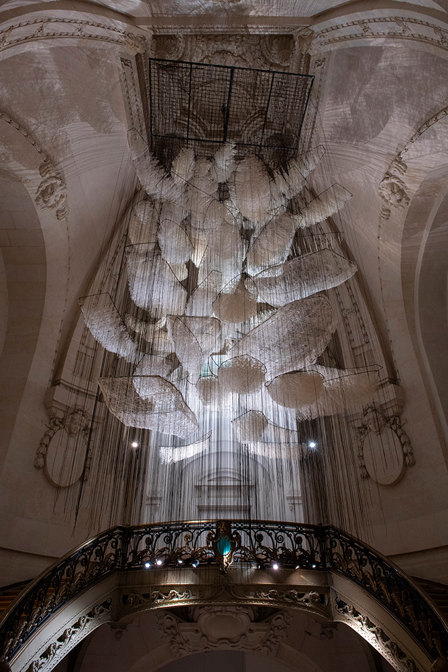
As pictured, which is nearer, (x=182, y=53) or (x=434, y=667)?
(x=434, y=667)

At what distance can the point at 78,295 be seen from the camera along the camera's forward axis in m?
8.05

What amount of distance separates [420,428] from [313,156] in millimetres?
4118

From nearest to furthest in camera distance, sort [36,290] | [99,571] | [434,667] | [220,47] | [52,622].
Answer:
[434,667] → [52,622] → [99,571] → [220,47] → [36,290]

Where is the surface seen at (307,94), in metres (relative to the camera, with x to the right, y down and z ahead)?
(1.20, -3.45, 6.48)

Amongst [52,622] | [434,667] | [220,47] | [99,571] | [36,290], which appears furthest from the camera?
[36,290]

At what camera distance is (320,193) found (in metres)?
7.80

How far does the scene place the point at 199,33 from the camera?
19.1 feet

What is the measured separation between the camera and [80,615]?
446 centimetres

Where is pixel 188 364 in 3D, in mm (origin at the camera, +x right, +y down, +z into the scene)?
(-382, 309, 4852)

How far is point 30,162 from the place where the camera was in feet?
20.7

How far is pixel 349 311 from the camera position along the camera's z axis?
821 cm

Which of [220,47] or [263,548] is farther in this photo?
[220,47]

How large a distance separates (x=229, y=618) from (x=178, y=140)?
7.41 meters

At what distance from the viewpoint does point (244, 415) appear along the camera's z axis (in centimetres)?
499

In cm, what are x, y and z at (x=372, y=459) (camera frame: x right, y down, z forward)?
(230, 192, 703)

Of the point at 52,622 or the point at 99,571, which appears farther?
the point at 99,571

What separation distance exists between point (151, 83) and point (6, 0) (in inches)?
101

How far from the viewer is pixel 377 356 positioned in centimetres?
759

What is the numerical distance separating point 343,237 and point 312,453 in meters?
3.92

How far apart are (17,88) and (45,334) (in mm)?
3569

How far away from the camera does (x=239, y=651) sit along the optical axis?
7848mm

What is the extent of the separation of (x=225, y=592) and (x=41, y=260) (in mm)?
5501
